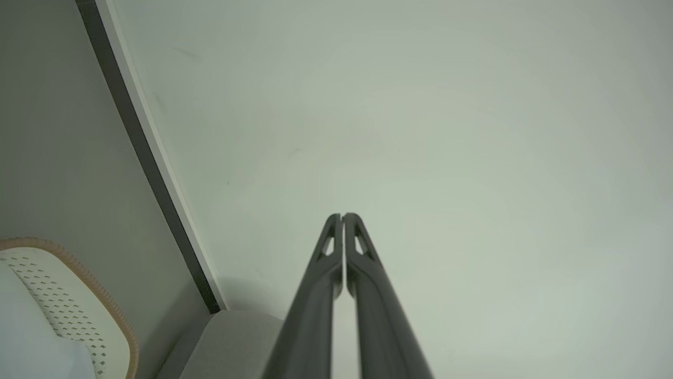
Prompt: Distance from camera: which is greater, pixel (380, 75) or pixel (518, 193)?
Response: Pixel (518, 193).

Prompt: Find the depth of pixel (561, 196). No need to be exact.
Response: Roughly 60 cm.

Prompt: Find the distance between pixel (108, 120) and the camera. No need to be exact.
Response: Roughly 51 cm.

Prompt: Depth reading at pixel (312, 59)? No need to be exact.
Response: Roughly 48 cm.

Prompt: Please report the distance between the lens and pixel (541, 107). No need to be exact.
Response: Roughly 50 cm.

